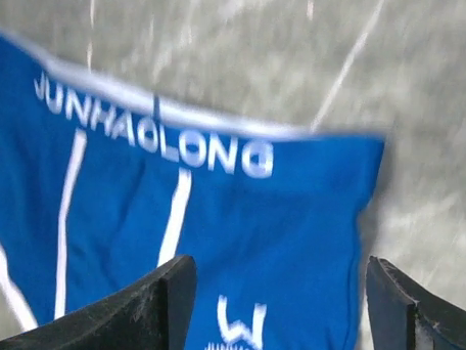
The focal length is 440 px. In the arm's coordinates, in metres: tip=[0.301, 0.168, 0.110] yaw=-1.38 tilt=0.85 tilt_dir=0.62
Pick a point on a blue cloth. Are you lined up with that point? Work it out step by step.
Blue cloth: pixel (117, 179)
Going straight down, the gripper lands at: (367, 225)
Gap right in the picture ≈ -0.174 m
Gap up in the picture ≈ 0.022 m
Picture right, in the arm's axes = (cos(yaw), sin(yaw)) = (cos(-1.38), sin(-1.38)) = (0.190, -0.982)
Picture up, in the arm's axes = (-sin(yaw), cos(yaw)) = (0.982, 0.190)
Move = gap right * picture right + gap up * picture up = -0.174 * (0.190, -0.982) + 0.022 * (0.982, 0.190) = (-0.011, 0.175) m
Goal = tip + move = (0.301, 0.168) + (-0.011, 0.175) = (0.290, 0.343) m
Distance to move = sqrt((-0.011)^2 + 0.175^2) = 0.175 m
Lined up (within 0.02 m)? 0.175 >= 0.02, so no
